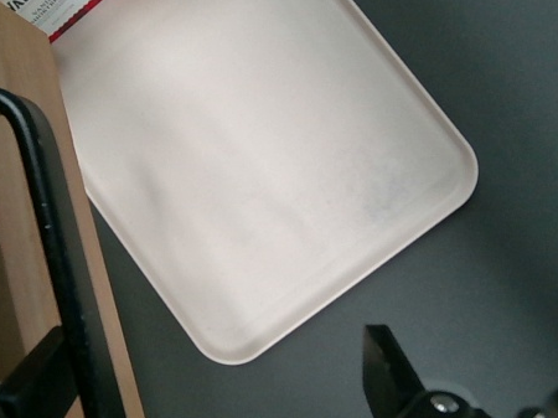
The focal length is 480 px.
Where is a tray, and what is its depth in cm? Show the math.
Pixel: (264, 153)
Edges: (109, 223), (363, 17)
Size in the image = sqrt((363 - 109)^2 + (223 - 17)^2) = 327 px
True size: about 27.1 cm
Depth = focal length * true size / size in the image = 480 * 27.1 / 327 = 39.8 cm
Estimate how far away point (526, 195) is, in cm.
37.2
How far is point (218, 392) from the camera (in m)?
0.396
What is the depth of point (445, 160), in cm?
37.8
